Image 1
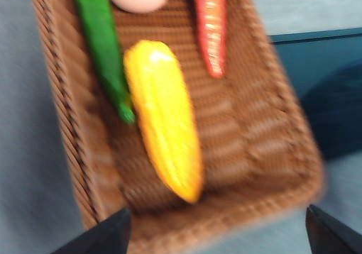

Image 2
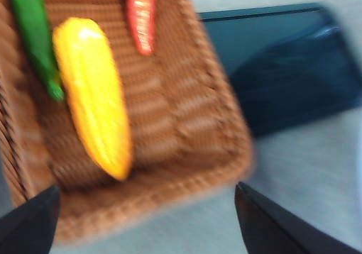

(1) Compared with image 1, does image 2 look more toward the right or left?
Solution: right
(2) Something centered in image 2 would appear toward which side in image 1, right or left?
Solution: right
